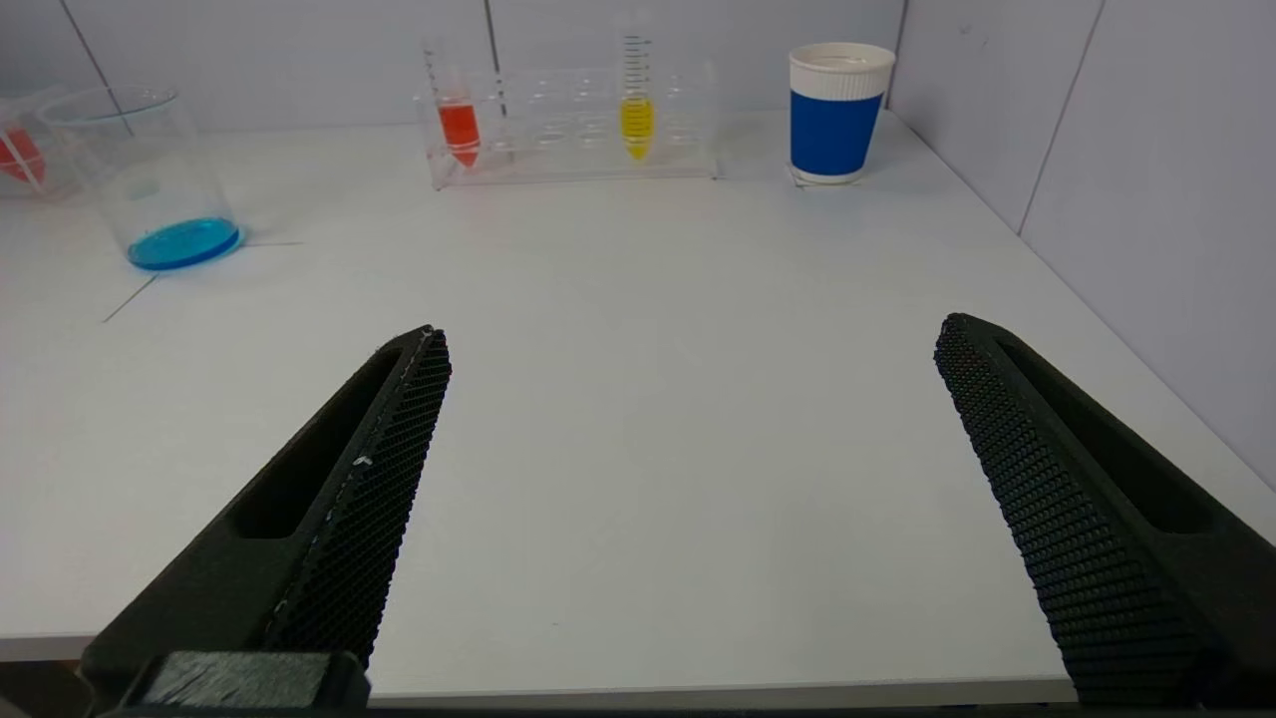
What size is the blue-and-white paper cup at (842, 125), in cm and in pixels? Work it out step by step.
Real size ≈ 10.7 cm
Endpoints: (842, 43), (842, 182)
Apparent size = 182 − 43 = 139 px
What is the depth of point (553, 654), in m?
0.22
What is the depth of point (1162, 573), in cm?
7.0
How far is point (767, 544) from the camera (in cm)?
25.3
